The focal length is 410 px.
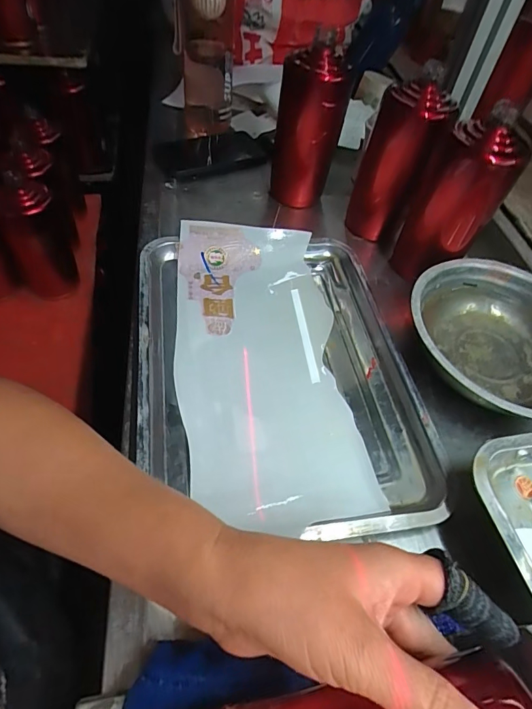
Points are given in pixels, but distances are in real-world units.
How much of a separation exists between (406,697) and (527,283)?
46.2 centimetres

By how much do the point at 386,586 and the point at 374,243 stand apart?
1.553 ft

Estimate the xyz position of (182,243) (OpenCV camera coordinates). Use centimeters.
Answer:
(-9.6, -12.8, 47.5)

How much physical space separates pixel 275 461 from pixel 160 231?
30.6 cm

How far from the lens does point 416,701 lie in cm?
14.8

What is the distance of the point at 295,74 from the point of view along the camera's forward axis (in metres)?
0.490

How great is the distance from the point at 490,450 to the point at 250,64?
2.750 ft

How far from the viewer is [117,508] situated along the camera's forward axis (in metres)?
0.201

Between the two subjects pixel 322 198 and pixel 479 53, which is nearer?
pixel 479 53

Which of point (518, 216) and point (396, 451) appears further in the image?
point (518, 216)

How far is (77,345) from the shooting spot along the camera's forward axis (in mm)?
713

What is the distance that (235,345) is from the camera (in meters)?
0.418

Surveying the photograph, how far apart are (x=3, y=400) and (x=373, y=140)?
48.7 centimetres

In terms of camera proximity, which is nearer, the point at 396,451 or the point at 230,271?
the point at 396,451

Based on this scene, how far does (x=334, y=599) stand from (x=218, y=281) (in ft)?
1.200

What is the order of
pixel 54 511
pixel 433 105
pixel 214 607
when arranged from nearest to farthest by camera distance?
1. pixel 214 607
2. pixel 54 511
3. pixel 433 105

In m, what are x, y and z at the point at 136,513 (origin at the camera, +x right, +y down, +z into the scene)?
(-0.062, 0.076, 0.197)

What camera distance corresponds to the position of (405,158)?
0.506m

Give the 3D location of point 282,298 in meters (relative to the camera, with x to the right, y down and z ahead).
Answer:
(0.019, -0.063, 0.458)

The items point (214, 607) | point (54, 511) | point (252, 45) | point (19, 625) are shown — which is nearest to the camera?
point (214, 607)

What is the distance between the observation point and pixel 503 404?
356mm

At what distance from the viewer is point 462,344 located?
1.482ft

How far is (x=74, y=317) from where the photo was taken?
702mm
